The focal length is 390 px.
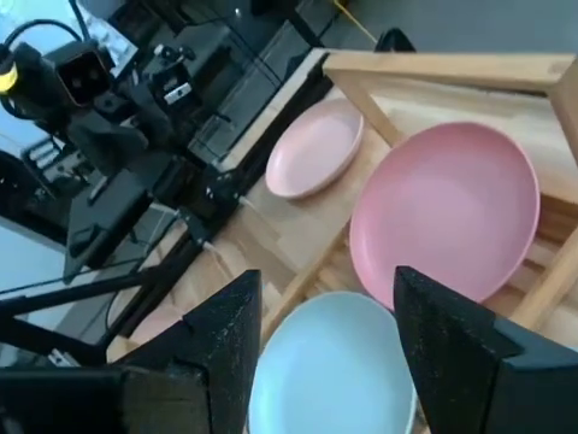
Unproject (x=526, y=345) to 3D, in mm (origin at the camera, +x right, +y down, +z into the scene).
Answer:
(39, 21, 63)

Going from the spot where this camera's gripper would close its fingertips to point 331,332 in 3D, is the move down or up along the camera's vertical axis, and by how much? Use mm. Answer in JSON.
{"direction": "down", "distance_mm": 103}

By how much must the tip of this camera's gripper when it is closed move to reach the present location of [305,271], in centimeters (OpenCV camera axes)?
(0.9, 5.0, 38.4)

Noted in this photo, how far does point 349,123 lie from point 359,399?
0.424m

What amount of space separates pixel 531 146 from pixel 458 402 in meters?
0.398

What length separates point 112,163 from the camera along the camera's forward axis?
0.366m

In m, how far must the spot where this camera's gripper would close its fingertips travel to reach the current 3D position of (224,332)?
0.046

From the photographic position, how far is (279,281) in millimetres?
548

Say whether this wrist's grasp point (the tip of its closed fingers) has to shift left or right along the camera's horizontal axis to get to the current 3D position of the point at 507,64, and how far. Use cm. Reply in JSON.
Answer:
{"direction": "right", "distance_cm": 12.4}

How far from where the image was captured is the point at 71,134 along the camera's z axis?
0.353 m

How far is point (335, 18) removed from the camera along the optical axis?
2.910 m

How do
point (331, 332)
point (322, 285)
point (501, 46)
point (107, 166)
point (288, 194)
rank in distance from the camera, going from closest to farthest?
point (107, 166) → point (331, 332) → point (322, 285) → point (288, 194) → point (501, 46)

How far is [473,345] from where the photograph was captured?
65 millimetres

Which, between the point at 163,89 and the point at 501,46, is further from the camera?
the point at 501,46

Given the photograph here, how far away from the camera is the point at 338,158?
0.606 metres

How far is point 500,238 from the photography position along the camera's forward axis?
0.328 meters

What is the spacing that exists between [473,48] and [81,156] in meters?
1.915

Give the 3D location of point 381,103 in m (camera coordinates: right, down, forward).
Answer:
(0.144, -0.177, 0.608)

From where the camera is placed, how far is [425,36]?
83.08 inches

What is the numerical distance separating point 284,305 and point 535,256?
279mm

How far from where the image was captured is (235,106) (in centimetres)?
338.7

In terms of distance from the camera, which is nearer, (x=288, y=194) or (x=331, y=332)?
(x=331, y=332)

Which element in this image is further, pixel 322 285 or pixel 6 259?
pixel 6 259

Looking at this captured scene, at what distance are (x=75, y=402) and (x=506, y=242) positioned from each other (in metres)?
0.349

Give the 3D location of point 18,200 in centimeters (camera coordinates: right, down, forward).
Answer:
(-216.5, -13.0, 311.1)

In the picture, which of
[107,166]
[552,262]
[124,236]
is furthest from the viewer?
[124,236]

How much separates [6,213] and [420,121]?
11.584 feet
